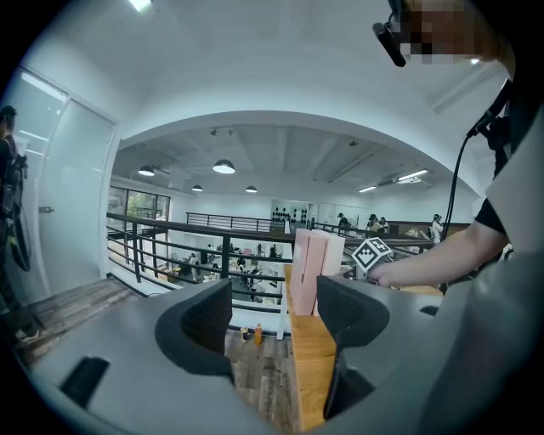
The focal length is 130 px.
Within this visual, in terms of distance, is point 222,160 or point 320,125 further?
point 222,160

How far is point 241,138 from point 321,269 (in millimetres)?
4350

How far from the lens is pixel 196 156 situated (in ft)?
14.60

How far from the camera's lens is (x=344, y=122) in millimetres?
1036

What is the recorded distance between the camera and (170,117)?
42.15 inches

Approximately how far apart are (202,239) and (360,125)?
8.48 metres

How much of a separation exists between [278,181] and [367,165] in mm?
4238

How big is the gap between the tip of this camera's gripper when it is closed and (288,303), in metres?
0.50

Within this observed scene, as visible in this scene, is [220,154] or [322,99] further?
[220,154]

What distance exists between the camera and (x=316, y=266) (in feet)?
1.37

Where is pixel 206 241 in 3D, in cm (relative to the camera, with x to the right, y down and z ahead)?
(-405.2, 158.1, 726.8)

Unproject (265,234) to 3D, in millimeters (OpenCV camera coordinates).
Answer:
(-66, 163, 1085)

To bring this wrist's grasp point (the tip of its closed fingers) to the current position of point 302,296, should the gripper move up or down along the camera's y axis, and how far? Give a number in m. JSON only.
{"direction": "down", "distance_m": 0.241}

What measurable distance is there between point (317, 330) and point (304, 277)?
197 millimetres

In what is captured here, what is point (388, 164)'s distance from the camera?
3.51m

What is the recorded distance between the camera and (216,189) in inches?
259.37

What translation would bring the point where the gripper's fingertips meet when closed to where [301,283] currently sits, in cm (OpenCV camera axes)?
(9.4, 19.4, 32.3)

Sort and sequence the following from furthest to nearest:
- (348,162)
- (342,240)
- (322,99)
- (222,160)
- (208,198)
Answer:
(208,198) → (348,162) → (222,160) → (322,99) → (342,240)

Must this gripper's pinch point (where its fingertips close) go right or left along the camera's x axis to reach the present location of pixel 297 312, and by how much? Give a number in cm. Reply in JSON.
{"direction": "right", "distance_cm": 8.5}

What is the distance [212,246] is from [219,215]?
2.04 m

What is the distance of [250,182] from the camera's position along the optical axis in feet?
21.87

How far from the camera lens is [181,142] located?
130.95 inches

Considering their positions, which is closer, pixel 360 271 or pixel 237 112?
pixel 360 271

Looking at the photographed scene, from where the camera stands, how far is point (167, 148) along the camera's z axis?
3498 mm

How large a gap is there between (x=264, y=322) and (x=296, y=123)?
2.04 meters

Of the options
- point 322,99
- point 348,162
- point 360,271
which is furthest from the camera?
point 348,162

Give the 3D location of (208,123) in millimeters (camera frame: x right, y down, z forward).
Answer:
(-741, -1061, 1197)
